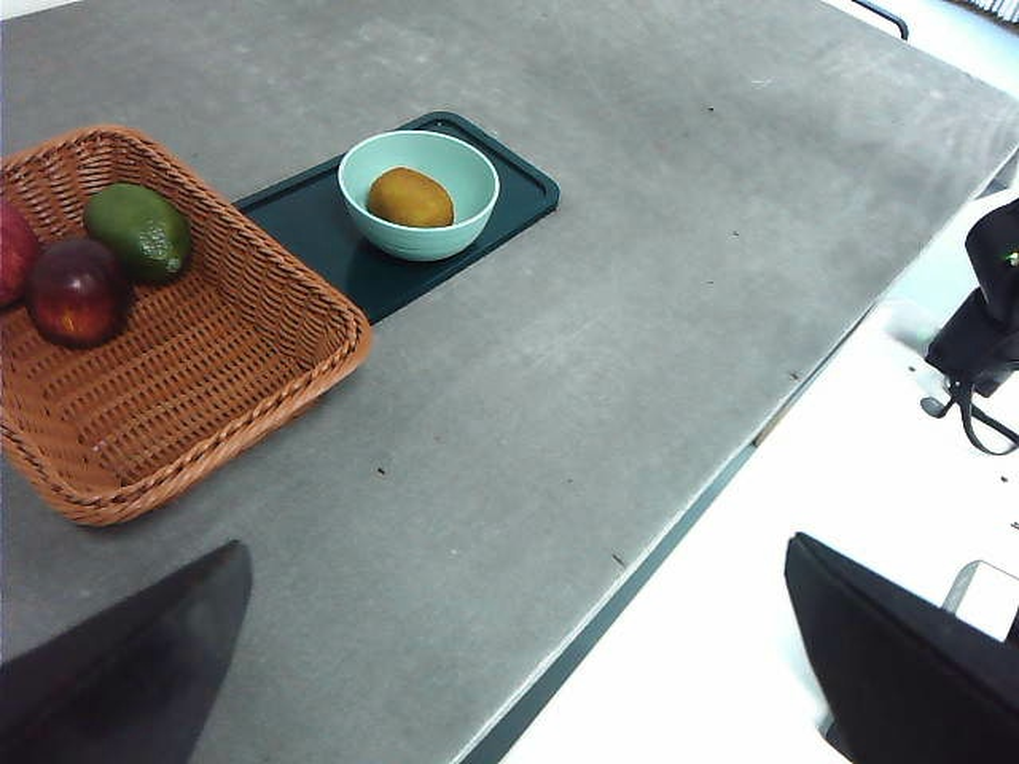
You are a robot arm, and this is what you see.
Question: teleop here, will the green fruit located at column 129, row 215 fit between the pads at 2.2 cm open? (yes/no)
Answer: No

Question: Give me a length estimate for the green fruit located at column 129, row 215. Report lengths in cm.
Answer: ~7.2 cm

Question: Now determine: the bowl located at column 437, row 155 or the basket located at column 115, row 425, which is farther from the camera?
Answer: The bowl

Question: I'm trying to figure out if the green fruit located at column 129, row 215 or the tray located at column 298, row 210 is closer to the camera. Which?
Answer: The green fruit

